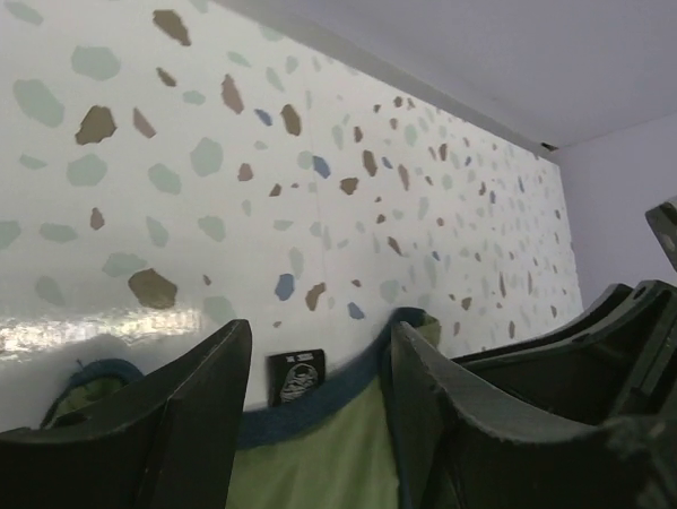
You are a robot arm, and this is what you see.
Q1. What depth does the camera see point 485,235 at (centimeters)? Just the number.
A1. 42.3

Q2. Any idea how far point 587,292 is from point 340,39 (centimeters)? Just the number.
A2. 53.6

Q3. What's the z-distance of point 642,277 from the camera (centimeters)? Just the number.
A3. 61.1

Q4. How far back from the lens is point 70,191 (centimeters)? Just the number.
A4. 16.8

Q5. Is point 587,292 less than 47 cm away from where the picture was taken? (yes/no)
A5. No

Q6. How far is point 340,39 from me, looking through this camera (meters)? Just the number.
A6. 0.313

